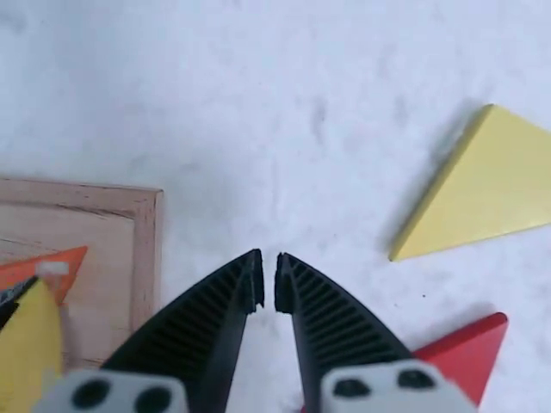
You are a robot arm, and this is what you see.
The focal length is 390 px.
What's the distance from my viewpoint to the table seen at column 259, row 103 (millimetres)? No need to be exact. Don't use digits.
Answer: one hundred fifty-seven millimetres
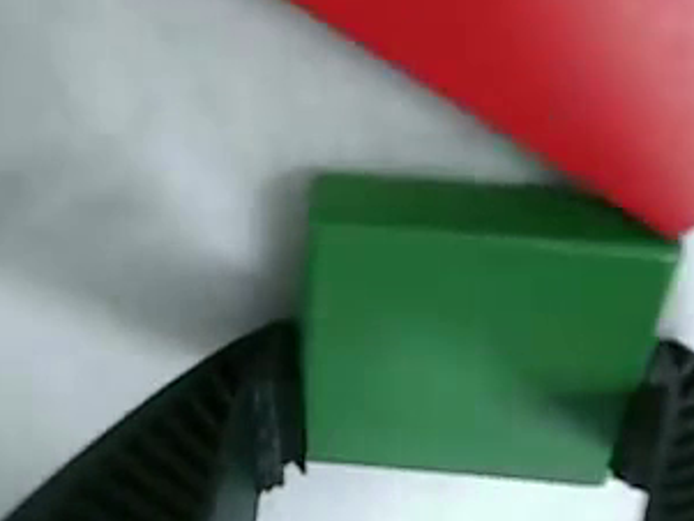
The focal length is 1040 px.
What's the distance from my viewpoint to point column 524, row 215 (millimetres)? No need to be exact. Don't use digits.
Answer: one hundred twelve millimetres
